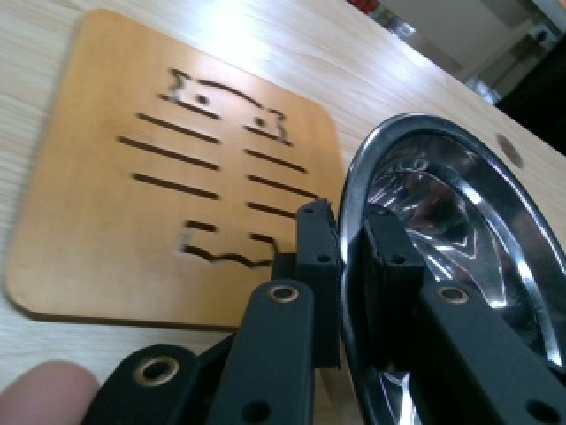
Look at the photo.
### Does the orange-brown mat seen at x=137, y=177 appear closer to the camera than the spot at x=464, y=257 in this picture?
Yes

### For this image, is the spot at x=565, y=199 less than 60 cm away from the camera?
Yes

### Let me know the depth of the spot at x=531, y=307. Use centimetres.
~17.1 cm

